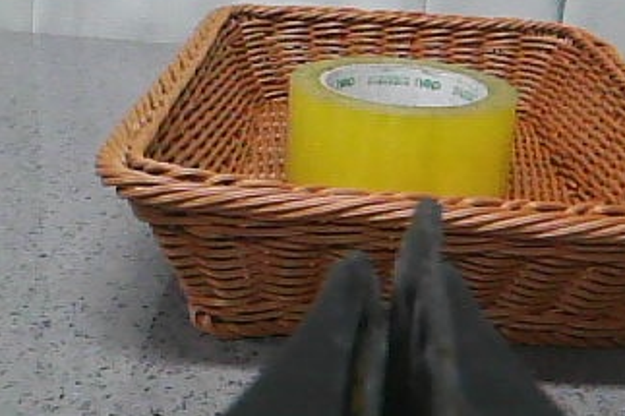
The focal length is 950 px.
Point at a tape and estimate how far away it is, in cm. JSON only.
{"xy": [376, 122], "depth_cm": 40.9}
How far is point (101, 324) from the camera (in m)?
0.343
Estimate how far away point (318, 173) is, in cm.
42.8
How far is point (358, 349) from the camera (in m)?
0.095
